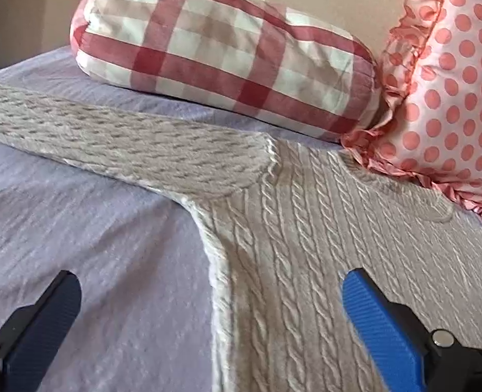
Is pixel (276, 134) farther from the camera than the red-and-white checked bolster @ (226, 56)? yes
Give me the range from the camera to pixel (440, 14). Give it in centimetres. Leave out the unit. 36
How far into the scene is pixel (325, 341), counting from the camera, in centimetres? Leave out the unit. 19
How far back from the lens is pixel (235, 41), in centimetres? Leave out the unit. 35
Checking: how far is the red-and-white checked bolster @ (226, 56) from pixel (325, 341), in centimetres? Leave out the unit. 32
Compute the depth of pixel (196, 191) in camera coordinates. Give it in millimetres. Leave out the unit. 258
